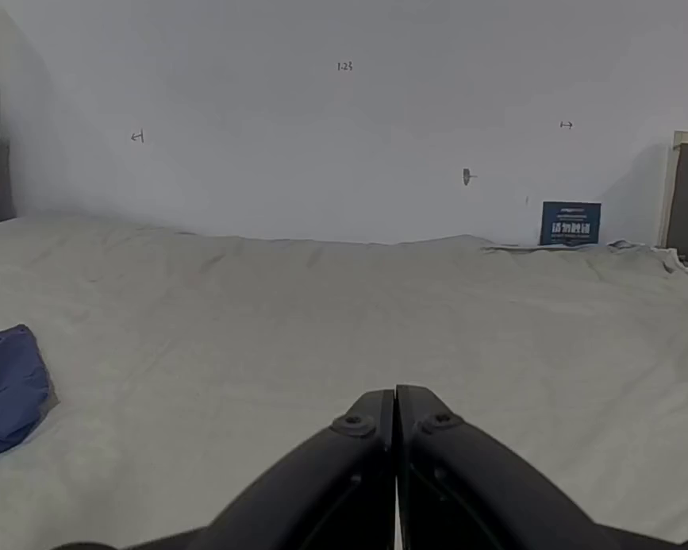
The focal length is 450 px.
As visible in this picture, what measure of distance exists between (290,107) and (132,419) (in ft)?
3.02

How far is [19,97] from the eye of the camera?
1278mm

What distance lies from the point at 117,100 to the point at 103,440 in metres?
1.14

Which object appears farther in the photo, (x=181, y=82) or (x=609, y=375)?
(x=181, y=82)

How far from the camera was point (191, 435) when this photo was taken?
46.2 cm

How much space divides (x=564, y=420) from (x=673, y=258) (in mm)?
648

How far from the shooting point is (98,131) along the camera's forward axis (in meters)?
1.27

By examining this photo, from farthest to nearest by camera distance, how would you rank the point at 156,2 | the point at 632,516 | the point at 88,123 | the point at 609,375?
1. the point at 88,123
2. the point at 156,2
3. the point at 609,375
4. the point at 632,516

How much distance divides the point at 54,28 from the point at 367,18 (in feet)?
3.53

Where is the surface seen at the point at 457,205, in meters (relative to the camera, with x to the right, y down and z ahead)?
(0.304, -0.182, 1.174)

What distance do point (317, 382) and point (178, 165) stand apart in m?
0.94

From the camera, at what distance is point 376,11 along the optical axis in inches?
40.62

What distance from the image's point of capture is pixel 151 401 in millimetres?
508

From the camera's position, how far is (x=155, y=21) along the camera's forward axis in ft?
3.69

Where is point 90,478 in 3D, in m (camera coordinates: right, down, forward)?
(-0.253, 0.208, 0.384)

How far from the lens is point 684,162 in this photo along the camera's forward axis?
906 millimetres

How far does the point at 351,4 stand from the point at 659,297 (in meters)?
1.01

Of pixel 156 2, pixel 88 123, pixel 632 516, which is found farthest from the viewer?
pixel 88 123

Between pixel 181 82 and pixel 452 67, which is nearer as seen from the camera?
pixel 452 67

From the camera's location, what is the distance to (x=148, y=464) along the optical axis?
1.356 ft

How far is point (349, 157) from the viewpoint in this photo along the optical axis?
1174mm

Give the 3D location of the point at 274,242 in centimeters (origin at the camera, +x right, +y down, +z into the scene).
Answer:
(-17.5, -7.9, 113.8)

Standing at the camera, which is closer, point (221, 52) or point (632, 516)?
point (632, 516)
